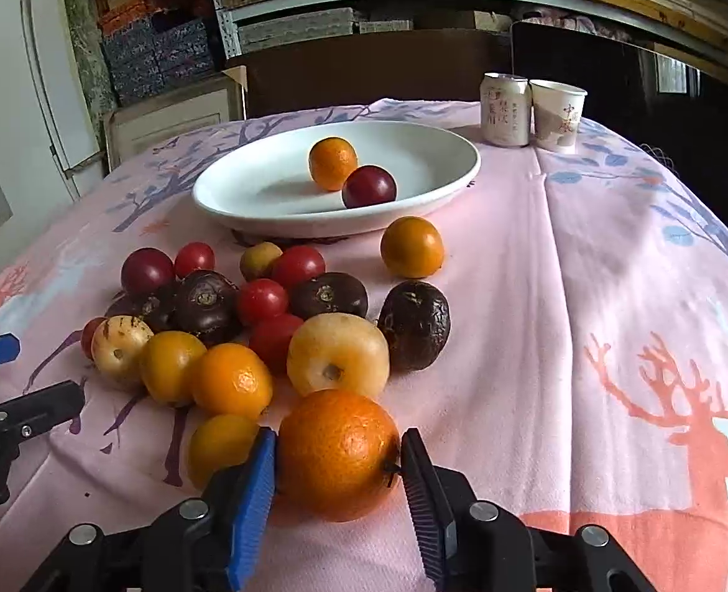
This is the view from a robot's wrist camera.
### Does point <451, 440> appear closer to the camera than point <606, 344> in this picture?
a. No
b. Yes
b

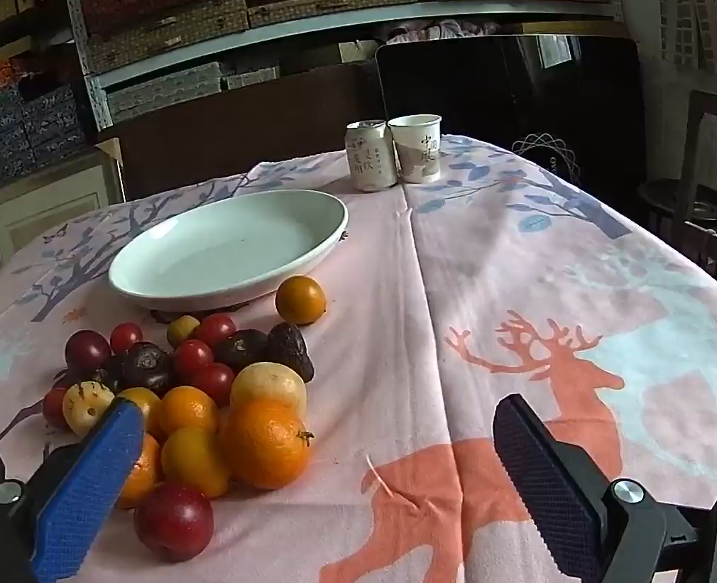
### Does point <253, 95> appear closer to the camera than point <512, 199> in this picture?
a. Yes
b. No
b

